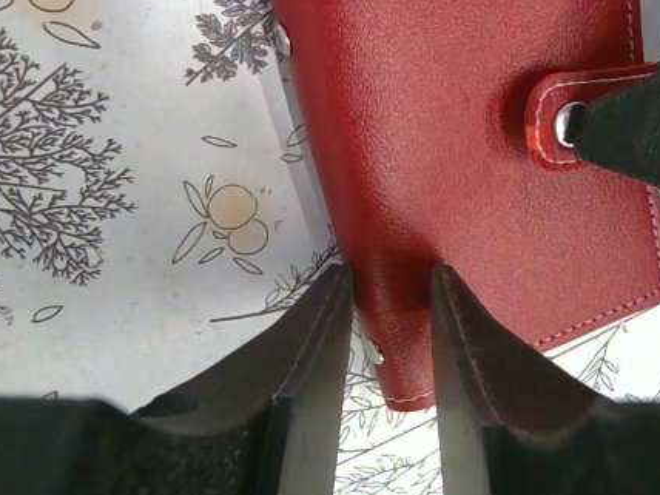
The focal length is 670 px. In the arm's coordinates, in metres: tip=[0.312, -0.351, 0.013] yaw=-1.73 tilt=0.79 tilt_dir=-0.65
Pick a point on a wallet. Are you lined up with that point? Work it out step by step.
Wallet: pixel (458, 11)
Going straight down, the gripper lands at: (391, 275)
Error right in the picture ≈ 0.011 m
Error up in the picture ≈ 0.057 m
Picture right, in the arm's axes = (cos(yaw), sin(yaw)) = (cos(-1.73), sin(-1.73)) = (-0.159, -0.987)
Picture up, in the arm's axes = (-sin(yaw), cos(yaw)) = (0.987, -0.159)
Move = error right × picture right + error up × picture up = 0.011 × (-0.159, -0.987) + 0.057 × (0.987, -0.159) = (0.055, -0.020) m
New position = tip + move = (0.312, -0.351) + (0.055, -0.020) = (0.367, -0.371) m
Length of the move = √(0.055² + (-0.020)²) = 0.059 m
Lined up (within 0.02 m)? 0.059 ≥ 0.02, so no
